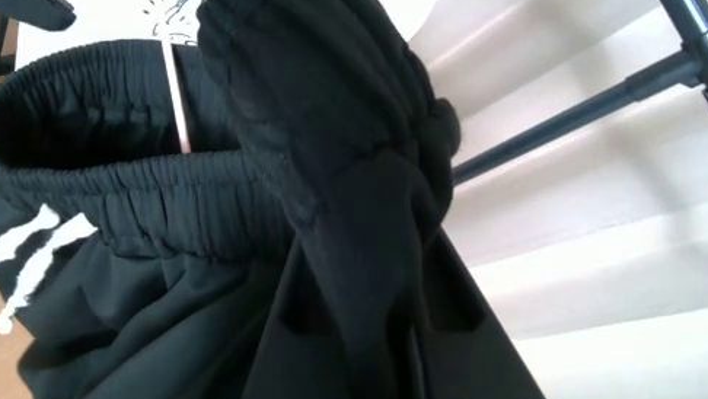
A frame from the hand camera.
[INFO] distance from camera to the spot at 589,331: 0.795 m.
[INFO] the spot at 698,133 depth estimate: 0.603 m.
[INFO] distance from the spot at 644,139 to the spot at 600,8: 0.182 m.
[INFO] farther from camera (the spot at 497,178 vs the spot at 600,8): The spot at 497,178.
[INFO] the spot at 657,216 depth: 0.663 m.
